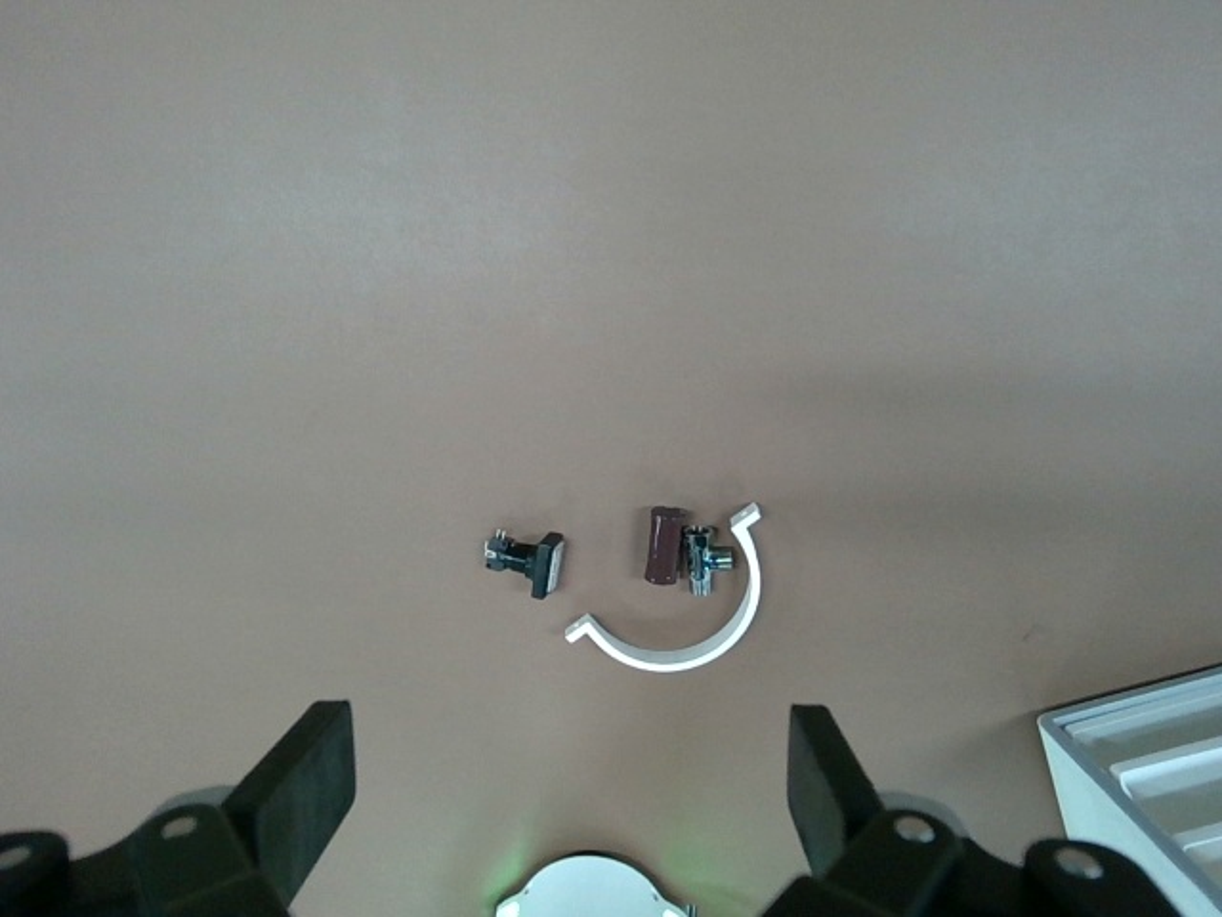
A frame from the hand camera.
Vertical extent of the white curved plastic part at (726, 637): 21 millimetres
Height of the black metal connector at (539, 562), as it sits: 30 millimetres
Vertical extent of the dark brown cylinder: 26 millimetres
